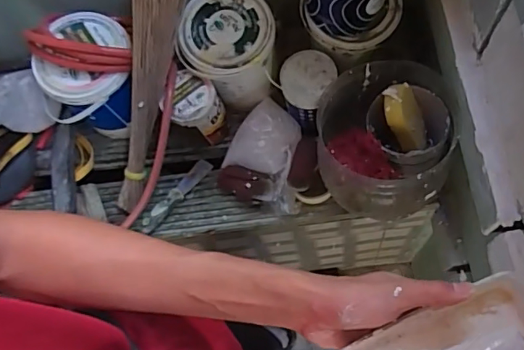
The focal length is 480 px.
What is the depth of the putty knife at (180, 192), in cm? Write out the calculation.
Opposite edges: (207, 161), (141, 232)
Physical span parallel to the image plane ≈ 20.1 cm
Span in pixels = sqrt((207 - 141)^2 + (232 - 161)^2) = 97 px
Depth = focal length * physical span / span in pixels = 480 * 20.1 / 97 = 99.5 cm
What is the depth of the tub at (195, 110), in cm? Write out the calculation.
Opposite edges: (178, 68), (216, 140)
Physical span parallel to the image plane ≈ 16.1 cm
Span in pixels = sqrt((216 - 178)^2 + (140 - 68)^2) = 81 px
Depth = focal length * physical span / span in pixels = 480 * 16.1 / 81 = 95.4 cm
